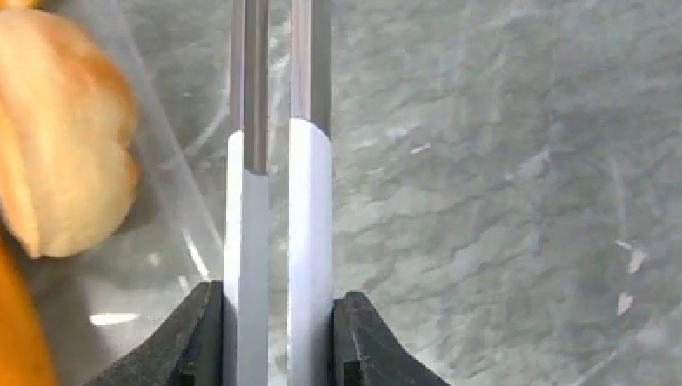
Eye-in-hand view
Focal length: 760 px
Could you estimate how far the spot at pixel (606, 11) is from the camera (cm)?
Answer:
27.1 cm
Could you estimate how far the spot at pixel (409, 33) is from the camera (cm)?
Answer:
28.2 cm
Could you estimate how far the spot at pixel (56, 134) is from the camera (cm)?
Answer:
22.2 cm
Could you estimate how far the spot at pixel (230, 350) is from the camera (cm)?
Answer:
13.1 cm
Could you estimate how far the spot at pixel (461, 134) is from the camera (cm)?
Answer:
26.6 cm
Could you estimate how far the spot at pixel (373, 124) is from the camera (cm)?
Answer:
27.4 cm
